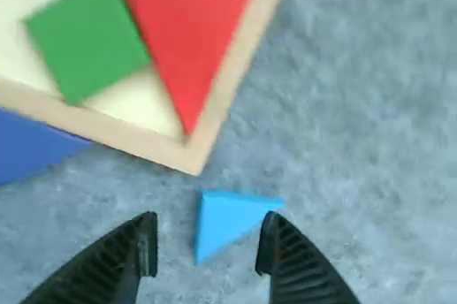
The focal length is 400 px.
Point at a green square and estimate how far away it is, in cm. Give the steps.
Pixel: (87, 36)
Opposite edges: (45, 62), (131, 14)
Size in the image = sqrt((131 - 45)**2 + (62 - 14)**2) = 98 px
Physical size ~ 3.6 cm
Depth = focal length * physical size / size in the image = 400 * 3.6 / 98 = 14.7 cm
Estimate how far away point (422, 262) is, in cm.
17.9
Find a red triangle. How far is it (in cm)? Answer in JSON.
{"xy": [196, 9], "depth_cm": 14.2}
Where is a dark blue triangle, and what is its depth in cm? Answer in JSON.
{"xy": [2, 136], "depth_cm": 15.7}
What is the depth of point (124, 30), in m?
0.144
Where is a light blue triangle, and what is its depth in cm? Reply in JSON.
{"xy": [227, 216], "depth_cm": 16.4}
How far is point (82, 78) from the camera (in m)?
0.149
